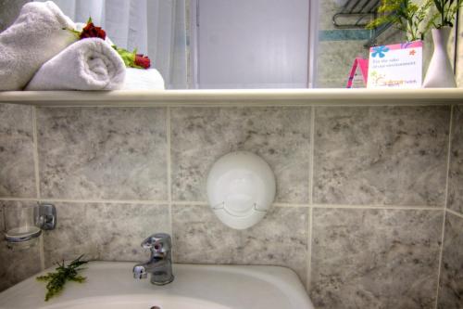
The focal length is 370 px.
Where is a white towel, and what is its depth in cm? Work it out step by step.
Pixel: (81, 69)
Endpoints: (29, 83), (123, 61)
Size in the image = √((123 - 29)² + (83 - 61)²) = 97 px
True size ≈ 17.5 cm
Depth = focal length · true size / size in the image = 370 · 17.5 / 97 = 66.8 cm
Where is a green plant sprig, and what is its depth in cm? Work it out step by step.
Pixel: (62, 276)
Endpoints: (46, 289), (87, 261)
Size in the image = √((87 - 46)² + (289 - 261)²) = 50 px
True size ≈ 10.6 cm
Depth = focal length · true size / size in the image = 370 · 10.6 / 50 = 78.4 cm
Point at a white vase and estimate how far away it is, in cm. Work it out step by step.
Pixel: (440, 62)
Endpoints: (439, 87), (441, 28)
Size in the image = √((441 - 439)² + (87 - 28)²) = 59 px
True size ≈ 11.1 cm
Depth = focal length · true size / size in the image = 370 · 11.1 / 59 = 69.6 cm
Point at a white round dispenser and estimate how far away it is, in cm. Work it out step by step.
Pixel: (241, 189)
Endpoints: (239, 228), (243, 151)
Size in the image = √((243 - 239)² + (228 - 151)²) = 77 px
True size ≈ 16.1 cm
Depth = focal length · true size / size in the image = 370 · 16.1 / 77 = 77.4 cm
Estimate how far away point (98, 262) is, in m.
0.862
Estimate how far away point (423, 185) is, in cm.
78.8
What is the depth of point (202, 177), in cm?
83.3
